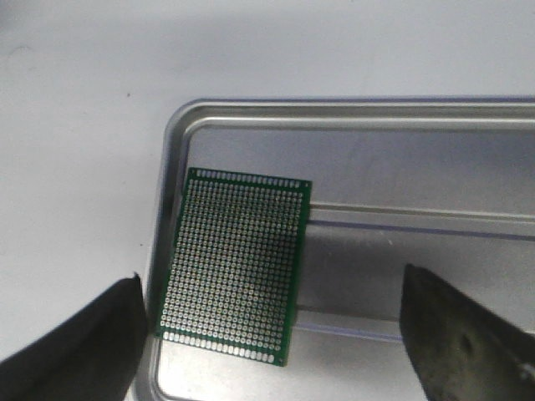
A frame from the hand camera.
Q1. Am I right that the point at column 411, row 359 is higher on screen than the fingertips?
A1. no

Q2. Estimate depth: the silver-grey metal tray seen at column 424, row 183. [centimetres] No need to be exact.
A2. 18

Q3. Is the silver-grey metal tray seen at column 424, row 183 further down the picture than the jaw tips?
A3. no

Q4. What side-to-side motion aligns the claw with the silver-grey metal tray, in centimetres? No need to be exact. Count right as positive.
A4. 7

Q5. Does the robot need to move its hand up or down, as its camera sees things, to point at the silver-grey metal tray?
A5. up

